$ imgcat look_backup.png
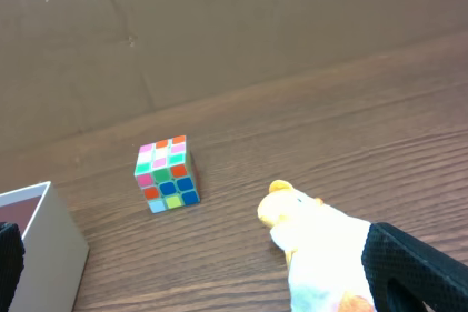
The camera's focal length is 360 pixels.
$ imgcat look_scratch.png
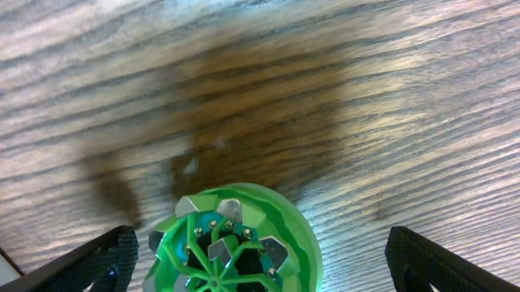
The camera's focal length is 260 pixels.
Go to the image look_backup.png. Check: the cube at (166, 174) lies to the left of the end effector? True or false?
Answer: true
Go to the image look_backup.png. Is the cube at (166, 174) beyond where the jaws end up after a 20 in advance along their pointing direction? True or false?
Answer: false
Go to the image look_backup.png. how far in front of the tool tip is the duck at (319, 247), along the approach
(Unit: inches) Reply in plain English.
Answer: Close to 4.1 in.
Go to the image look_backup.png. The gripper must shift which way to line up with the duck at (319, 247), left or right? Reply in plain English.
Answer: Hmm, right.
